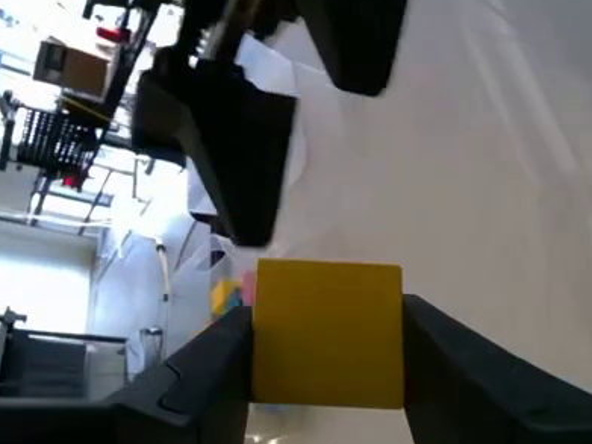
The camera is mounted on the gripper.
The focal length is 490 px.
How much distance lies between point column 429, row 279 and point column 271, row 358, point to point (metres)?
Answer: 0.291
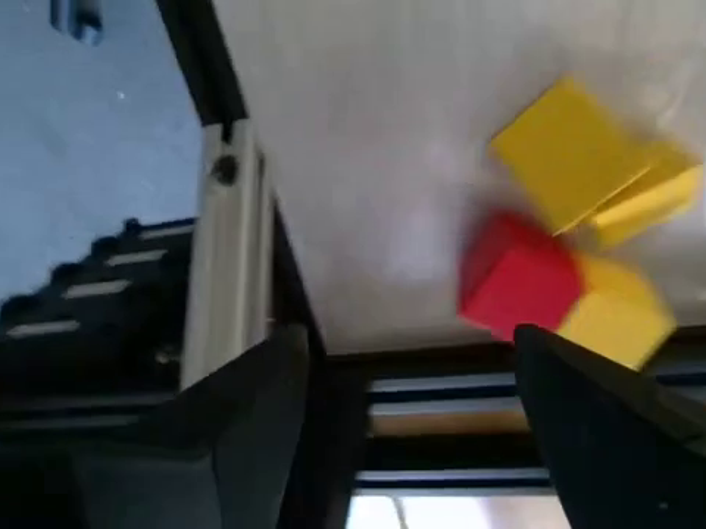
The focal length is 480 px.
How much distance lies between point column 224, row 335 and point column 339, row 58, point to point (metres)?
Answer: 0.099
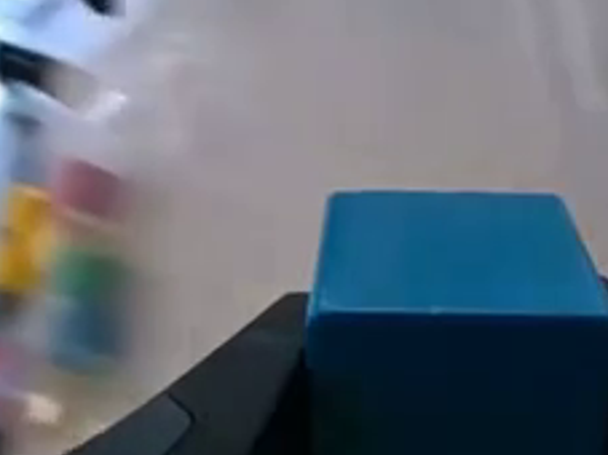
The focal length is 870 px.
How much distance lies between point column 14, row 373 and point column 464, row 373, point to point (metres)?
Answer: 0.458
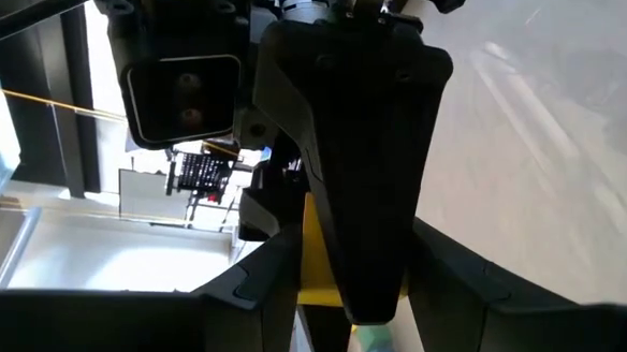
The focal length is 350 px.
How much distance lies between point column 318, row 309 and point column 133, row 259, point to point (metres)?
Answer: 4.899
